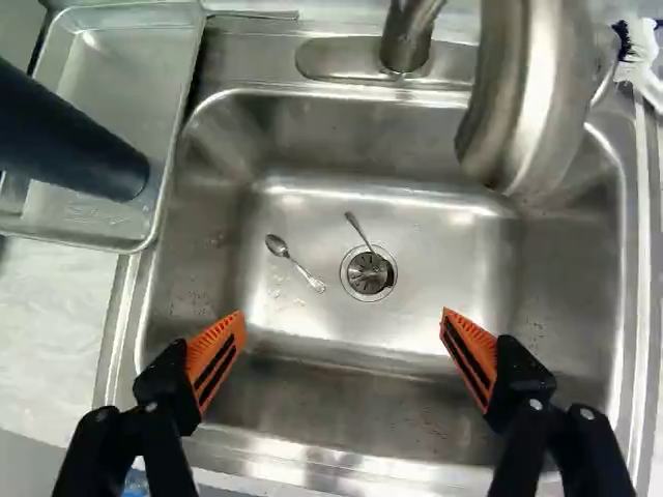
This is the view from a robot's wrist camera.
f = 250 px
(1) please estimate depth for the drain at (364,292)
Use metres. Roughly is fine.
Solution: Around 0.50 metres.
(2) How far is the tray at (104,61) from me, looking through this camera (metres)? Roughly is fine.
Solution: Roughly 0.33 metres.
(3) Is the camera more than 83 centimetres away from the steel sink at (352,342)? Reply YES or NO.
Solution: NO
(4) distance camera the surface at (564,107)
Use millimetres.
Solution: 94 millimetres or so.
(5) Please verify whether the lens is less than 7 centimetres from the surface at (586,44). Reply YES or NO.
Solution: NO
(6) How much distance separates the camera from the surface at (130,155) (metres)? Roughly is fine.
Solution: Looks like 0.28 metres.
